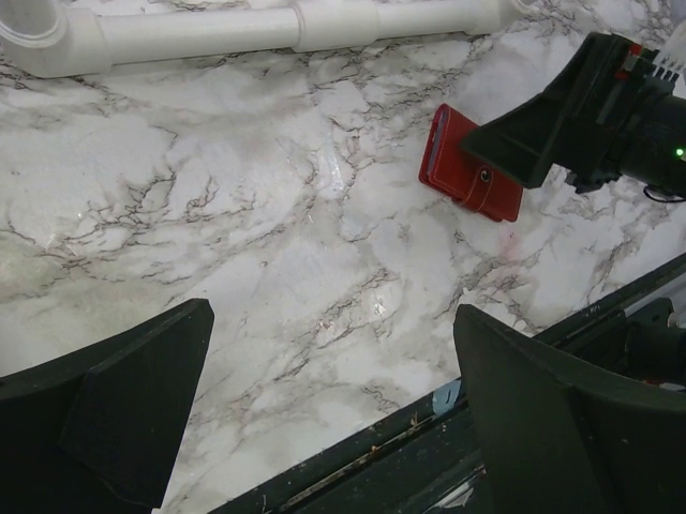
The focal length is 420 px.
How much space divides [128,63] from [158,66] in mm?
18

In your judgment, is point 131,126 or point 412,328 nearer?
point 131,126

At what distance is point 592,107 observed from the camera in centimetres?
27.3

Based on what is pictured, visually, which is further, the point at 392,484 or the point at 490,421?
the point at 392,484

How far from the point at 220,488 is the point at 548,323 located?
1.148 feet

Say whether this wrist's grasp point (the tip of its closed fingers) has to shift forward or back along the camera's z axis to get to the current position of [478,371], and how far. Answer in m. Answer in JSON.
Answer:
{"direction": "back", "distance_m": 0.030}

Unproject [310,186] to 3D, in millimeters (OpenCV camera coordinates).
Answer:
(-27, -58, 323)

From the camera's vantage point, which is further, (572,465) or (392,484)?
(392,484)

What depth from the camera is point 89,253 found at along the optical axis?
254 mm

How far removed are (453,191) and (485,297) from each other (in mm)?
109

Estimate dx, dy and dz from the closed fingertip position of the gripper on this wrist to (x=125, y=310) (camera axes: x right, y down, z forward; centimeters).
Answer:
(-13.2, 1.1, 11.3)

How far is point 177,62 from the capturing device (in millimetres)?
282

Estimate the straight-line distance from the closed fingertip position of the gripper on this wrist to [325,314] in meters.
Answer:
0.18

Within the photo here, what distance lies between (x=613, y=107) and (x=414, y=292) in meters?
0.20

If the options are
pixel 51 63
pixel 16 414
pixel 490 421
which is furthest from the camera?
pixel 51 63

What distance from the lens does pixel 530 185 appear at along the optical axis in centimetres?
29.6

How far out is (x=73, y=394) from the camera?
0.07m

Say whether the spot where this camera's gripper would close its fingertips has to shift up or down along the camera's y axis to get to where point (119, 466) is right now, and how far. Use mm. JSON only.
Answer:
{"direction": "down", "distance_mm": 26}

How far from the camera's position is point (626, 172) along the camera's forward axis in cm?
29.4

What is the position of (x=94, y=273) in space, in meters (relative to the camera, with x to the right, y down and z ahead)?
(-0.154, 0.007, 0.255)

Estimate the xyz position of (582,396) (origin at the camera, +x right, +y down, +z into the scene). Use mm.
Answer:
(40, 23, 70)

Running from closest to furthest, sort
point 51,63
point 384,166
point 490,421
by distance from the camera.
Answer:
point 490,421, point 51,63, point 384,166

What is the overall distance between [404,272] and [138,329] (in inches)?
10.66

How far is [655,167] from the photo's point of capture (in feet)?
0.90

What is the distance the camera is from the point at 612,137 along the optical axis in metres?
0.28

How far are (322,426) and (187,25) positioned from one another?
11.46 inches

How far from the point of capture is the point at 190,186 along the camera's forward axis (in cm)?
28.3
